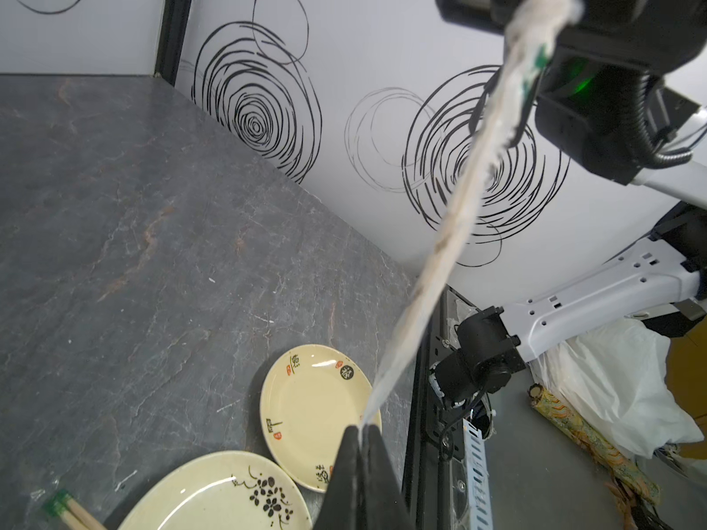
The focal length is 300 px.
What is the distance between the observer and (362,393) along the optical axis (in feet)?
1.243

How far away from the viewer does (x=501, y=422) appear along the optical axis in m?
0.506

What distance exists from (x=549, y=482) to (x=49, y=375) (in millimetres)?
663

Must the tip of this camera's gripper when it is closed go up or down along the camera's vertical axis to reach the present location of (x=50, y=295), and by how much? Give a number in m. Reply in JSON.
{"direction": "up", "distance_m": 0.025}

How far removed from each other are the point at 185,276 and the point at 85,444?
0.178m

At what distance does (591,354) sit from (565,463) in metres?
0.226

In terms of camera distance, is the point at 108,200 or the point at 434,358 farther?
the point at 434,358

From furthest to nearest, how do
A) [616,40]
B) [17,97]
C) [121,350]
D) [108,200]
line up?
[17,97], [108,200], [121,350], [616,40]

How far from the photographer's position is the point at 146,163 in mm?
450

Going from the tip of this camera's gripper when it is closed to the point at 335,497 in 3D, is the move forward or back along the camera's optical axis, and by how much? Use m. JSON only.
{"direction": "back", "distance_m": 0.031}

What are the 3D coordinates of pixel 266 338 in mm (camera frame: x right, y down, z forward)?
(-107, 86, 369)

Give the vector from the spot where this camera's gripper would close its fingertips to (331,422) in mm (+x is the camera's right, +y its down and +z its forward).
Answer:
(-27, 119, 246)

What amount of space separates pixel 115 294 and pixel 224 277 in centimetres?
11.4

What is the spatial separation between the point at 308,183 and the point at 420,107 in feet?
0.959

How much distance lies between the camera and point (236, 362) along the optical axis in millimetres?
330

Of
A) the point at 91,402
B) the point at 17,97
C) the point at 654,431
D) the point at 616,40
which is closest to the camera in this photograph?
the point at 616,40

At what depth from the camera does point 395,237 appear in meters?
0.716

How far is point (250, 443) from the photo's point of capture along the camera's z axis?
0.944ft

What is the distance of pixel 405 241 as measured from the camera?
714 millimetres

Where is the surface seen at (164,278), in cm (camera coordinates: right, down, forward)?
(-21.8, 1.5, 34.9)

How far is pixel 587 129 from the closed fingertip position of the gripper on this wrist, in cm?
22.4

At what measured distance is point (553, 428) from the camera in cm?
58.5

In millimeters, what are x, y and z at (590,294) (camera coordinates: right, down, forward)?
(286, 33, 350)

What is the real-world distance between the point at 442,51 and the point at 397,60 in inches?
3.15

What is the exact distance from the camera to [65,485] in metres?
0.210

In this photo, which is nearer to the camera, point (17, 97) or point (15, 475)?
point (15, 475)

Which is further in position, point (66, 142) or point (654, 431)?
point (654, 431)
